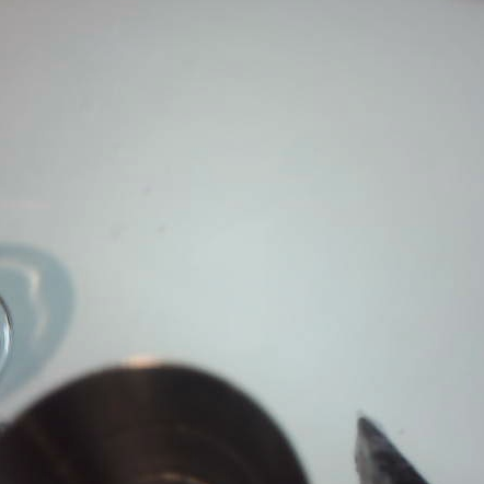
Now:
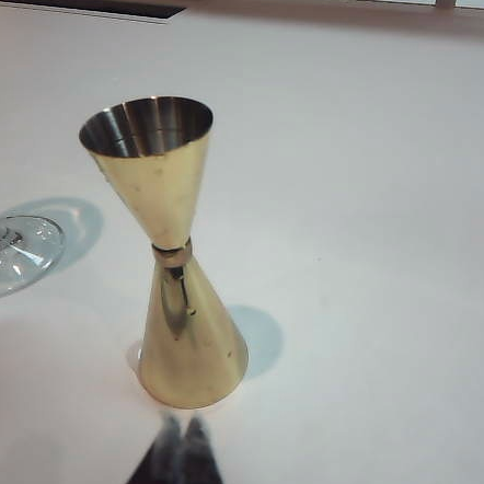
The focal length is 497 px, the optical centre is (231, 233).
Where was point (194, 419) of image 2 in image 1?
out of view
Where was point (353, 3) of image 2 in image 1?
out of view
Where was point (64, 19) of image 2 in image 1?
out of view
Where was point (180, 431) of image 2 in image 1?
out of view
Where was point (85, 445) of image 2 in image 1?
out of view
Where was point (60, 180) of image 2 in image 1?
[18, 210]
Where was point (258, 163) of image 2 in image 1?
[305, 209]
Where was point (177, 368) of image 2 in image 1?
out of view
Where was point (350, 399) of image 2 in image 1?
out of view
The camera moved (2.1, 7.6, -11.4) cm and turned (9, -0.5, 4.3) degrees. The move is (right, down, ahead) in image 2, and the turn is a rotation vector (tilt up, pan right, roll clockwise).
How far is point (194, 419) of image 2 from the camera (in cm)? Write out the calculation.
In image 1: out of view, so can't triangulate
Depth by eye ≈ 21.3 cm
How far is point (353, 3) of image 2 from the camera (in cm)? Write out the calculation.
In image 1: out of view, so can't triangulate
Depth by eye ≈ 64.7 cm
